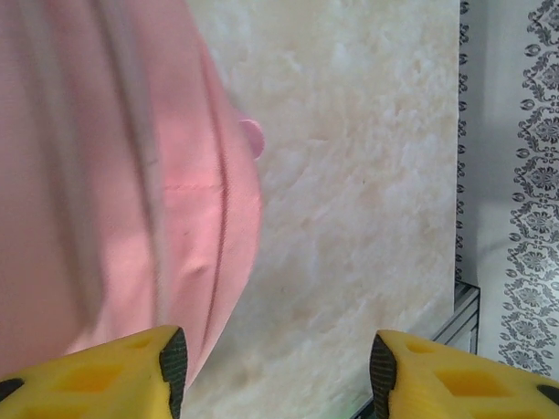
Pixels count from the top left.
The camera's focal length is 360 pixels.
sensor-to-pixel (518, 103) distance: 43.3 centimetres
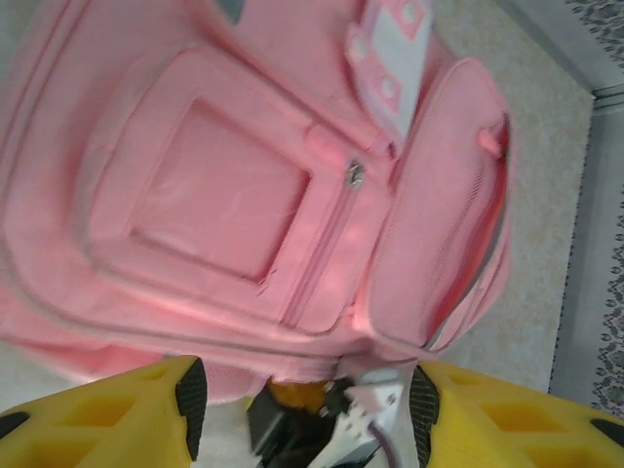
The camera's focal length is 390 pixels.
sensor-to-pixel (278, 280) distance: 21.0 centimetres
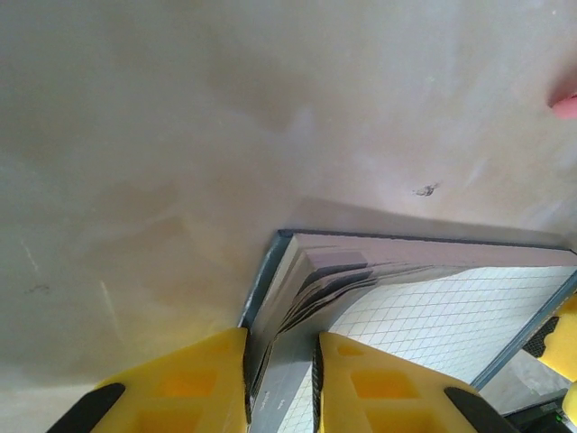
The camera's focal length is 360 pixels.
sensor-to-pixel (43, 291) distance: 6.6 centimetres
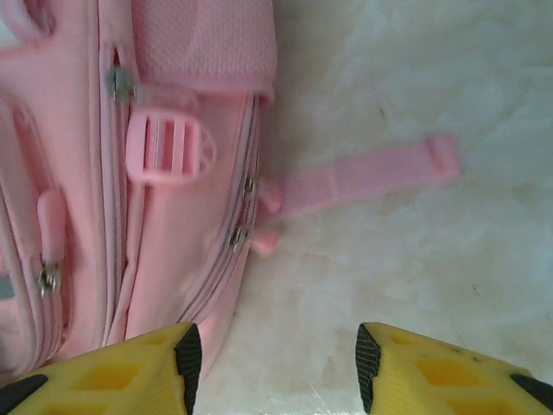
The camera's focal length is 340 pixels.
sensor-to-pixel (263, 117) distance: 23.5 centimetres
